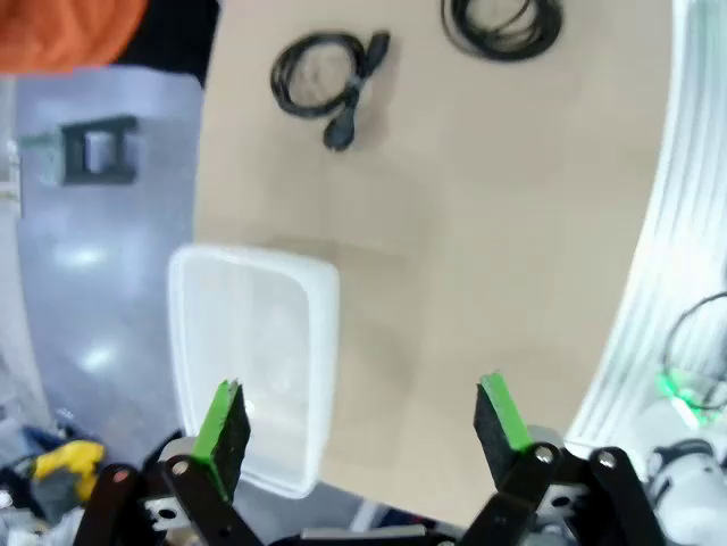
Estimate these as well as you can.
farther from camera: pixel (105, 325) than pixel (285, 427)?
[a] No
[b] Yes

b

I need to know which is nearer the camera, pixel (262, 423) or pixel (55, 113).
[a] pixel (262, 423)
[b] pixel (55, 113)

a

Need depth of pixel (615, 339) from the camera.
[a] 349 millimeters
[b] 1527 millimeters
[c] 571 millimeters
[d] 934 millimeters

c

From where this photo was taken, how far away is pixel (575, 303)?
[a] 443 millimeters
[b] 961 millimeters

a

